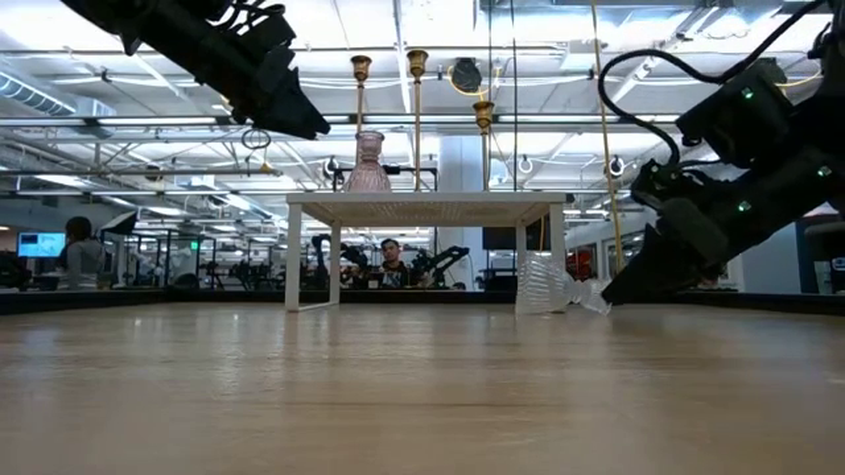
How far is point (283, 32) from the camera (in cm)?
48.1
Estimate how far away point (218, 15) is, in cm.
48.0
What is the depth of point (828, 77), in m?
0.390
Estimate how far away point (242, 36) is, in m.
0.460
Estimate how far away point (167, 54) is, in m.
0.447
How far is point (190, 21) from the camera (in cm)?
43.8
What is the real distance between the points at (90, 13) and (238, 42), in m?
0.146
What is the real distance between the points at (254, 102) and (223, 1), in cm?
13.0
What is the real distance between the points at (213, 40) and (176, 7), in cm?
4.2
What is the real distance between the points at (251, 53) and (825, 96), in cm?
55.3
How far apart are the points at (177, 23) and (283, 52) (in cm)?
11.5
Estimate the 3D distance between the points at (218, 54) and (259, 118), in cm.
9.4
